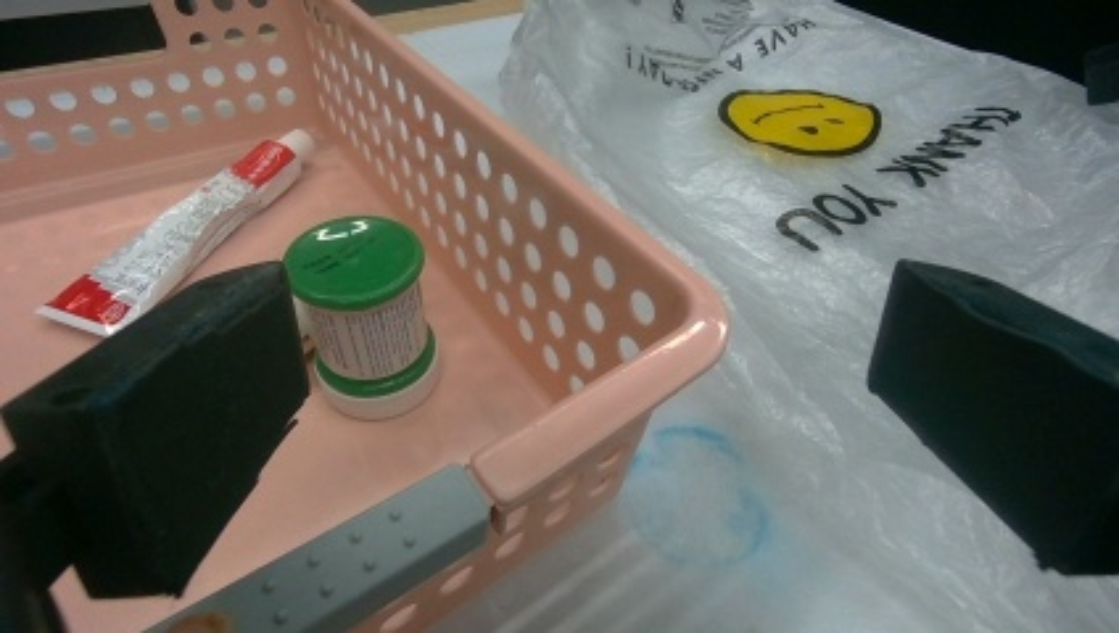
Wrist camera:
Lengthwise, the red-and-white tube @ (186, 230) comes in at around 132 mm.
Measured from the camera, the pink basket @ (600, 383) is 106 mm away.
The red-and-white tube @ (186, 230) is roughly 25 mm across.
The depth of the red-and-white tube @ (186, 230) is 230 mm.
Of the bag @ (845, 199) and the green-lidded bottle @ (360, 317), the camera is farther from the bag.
